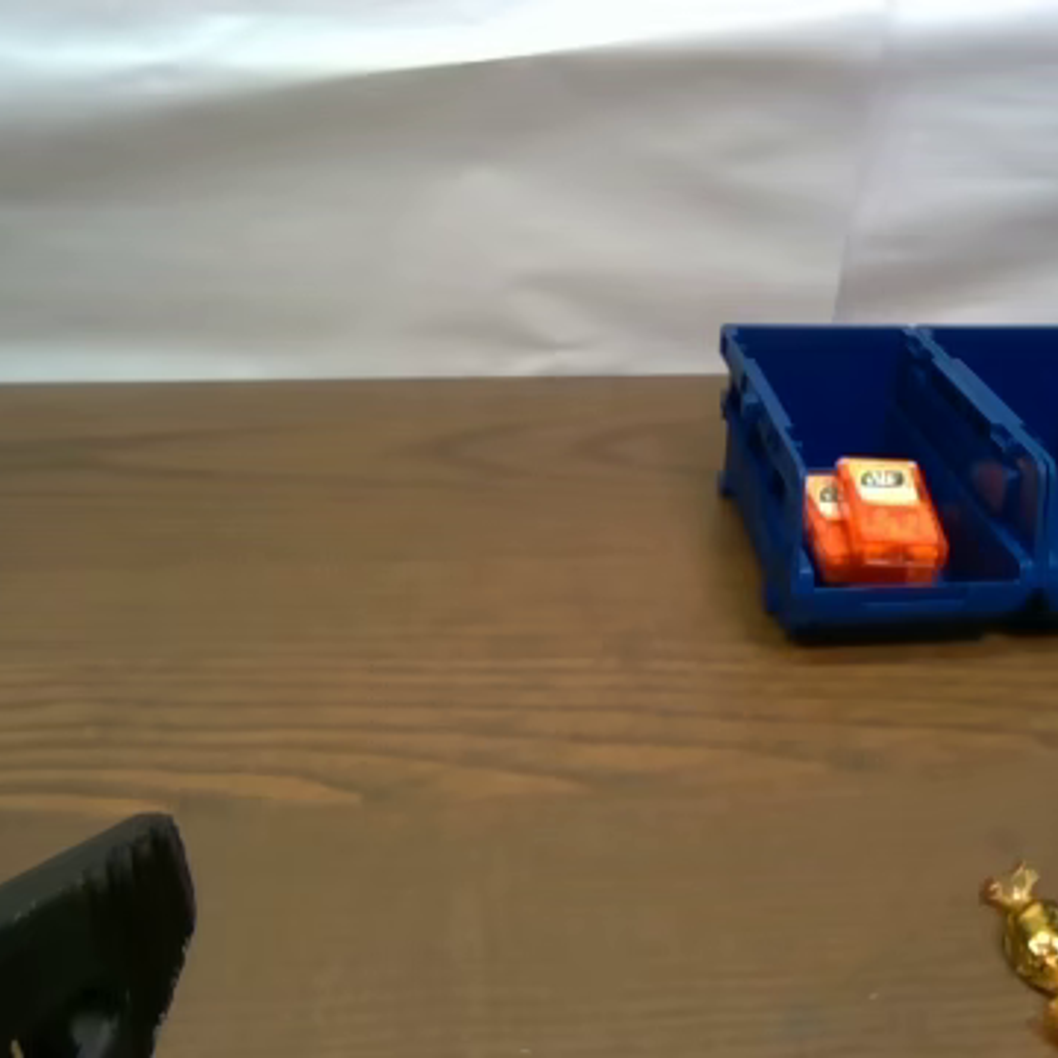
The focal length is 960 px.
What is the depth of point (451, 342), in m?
0.59
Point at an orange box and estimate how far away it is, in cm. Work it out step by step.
Position in the image: (894, 530)
Endpoints: (847, 527), (934, 511)
Size in pixels = √((934 − 847)² + (527 − 511)²) = 88 px
True size ≈ 3.7 cm
Depth = focal length × true size ÷ size in pixels = 960 × 3.7 ÷ 88 = 40.4 cm
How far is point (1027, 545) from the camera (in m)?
0.37
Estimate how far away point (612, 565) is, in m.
0.44
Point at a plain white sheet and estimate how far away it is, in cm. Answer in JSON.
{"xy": [51, 189], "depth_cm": 52.7}
